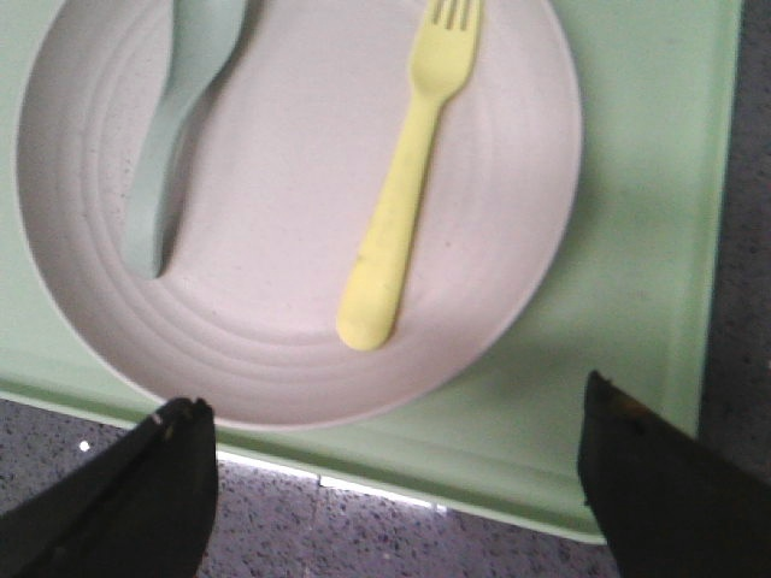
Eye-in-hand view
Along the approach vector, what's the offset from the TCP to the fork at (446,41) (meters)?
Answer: Depth-wise, along the approach, the fork at (446,41) lies in front of the fingers by 0.170 meters.
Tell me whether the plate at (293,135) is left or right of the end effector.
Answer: From the hand's current position, the plate at (293,135) is to the left.
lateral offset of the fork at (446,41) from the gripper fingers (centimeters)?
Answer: Lining my fingers up with the fork at (446,41) takes a sideways move of 2.3 centimeters right.
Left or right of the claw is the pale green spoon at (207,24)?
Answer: Aligning the TCP with the pale green spoon at (207,24) requires a shift to the left.
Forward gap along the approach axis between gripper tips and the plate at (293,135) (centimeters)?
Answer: The plate at (293,135) lies ahead of the gripper tips, along the gripper axis, by 16.3 centimeters.
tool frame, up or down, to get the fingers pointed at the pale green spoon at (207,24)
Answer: In the gripper's frame, the vertical direction toward the pale green spoon at (207,24) is up.
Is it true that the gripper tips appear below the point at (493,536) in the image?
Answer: No.
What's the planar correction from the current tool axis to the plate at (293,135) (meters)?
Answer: To center the plate at (293,135) on the tool axis, the gripper moves 0.042 meters left and 0.037 meters up.
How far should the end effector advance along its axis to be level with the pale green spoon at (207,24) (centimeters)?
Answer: The approach depth from the fingertips to the pale green spoon at (207,24) is about 18.9 centimeters.
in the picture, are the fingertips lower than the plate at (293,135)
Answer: Yes.
